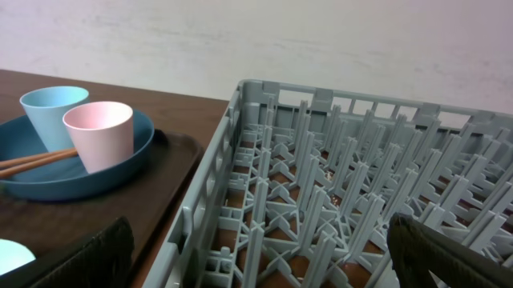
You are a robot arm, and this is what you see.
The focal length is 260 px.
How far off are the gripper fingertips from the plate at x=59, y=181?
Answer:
0.264 meters, roughly.
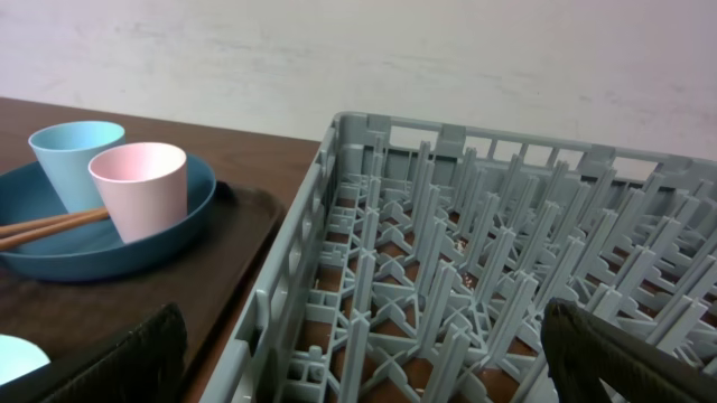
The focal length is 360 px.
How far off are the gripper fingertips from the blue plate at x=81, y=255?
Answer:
0.266 meters, roughly.
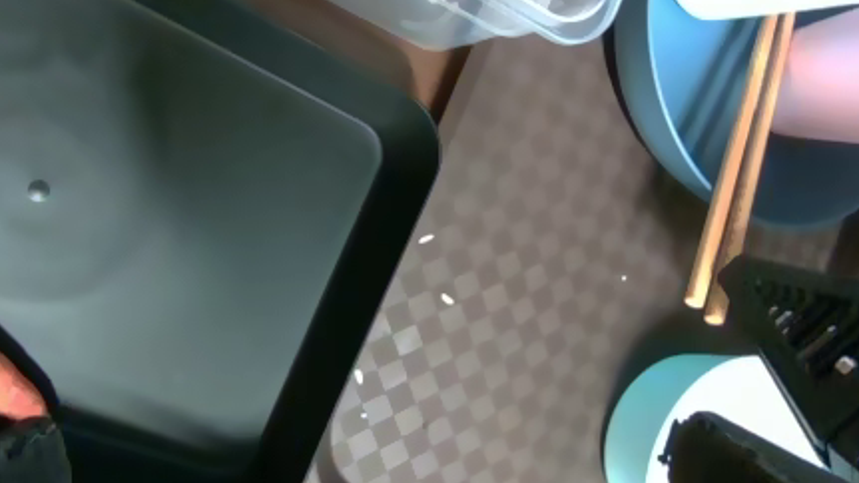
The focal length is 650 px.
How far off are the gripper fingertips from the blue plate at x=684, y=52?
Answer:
0.331 meters, roughly.
